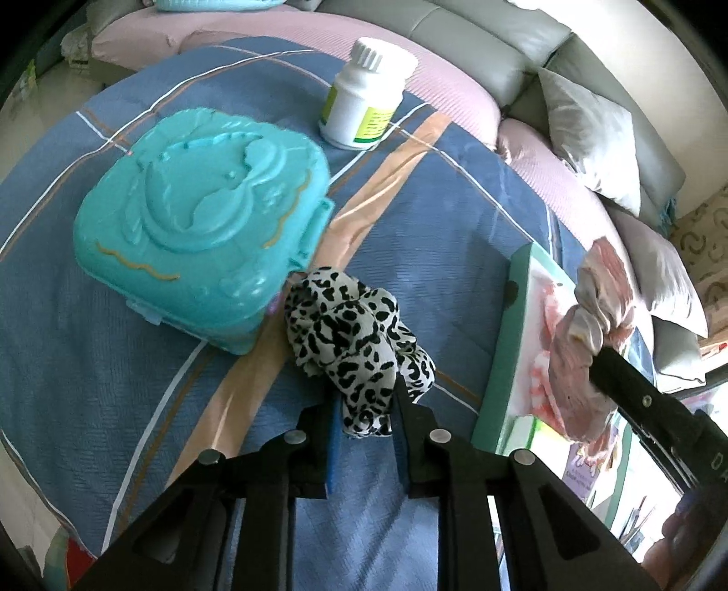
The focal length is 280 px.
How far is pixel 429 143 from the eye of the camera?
0.26 meters

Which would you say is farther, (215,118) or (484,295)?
(484,295)

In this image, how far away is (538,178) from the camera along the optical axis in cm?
40.5

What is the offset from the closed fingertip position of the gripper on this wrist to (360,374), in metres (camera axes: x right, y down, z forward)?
(-0.001, -0.011, -0.027)

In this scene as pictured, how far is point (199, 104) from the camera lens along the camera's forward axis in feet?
0.55

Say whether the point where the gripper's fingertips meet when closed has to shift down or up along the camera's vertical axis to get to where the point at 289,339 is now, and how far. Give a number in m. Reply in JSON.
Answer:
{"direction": "up", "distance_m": 0.023}

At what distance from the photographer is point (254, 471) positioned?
0.06m

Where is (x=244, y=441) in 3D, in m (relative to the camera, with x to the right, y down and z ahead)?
(-0.056, 0.061, 0.114)

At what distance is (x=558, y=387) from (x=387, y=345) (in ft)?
0.29

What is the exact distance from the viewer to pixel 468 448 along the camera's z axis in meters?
0.07

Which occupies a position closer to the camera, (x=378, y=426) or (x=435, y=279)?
(x=378, y=426)

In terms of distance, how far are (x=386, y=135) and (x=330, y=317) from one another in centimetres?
22.2

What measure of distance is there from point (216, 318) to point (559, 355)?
0.14 metres

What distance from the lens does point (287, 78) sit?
21.6 centimetres

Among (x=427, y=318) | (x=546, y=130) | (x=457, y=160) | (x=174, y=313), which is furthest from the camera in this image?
(x=546, y=130)

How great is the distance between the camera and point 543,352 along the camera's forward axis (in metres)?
0.19

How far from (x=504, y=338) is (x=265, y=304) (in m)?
0.17

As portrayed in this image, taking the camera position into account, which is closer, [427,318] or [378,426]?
[378,426]

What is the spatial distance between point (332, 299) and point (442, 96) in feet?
1.60

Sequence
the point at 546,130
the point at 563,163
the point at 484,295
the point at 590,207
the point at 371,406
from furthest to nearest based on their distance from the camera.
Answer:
the point at 546,130 → the point at 563,163 → the point at 590,207 → the point at 484,295 → the point at 371,406

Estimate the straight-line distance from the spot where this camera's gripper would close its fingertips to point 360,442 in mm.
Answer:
33

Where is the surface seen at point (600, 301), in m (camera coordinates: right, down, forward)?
(0.105, -0.005, 0.090)

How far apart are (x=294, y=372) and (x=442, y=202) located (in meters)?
0.19

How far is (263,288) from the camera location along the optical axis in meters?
0.07

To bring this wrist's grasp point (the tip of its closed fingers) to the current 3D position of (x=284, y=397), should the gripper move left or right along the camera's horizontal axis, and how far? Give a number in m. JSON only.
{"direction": "left", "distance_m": 0.038}

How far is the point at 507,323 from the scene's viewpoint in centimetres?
19.3

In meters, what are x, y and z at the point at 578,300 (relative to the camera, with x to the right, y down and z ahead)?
(0.101, -0.006, 0.102)
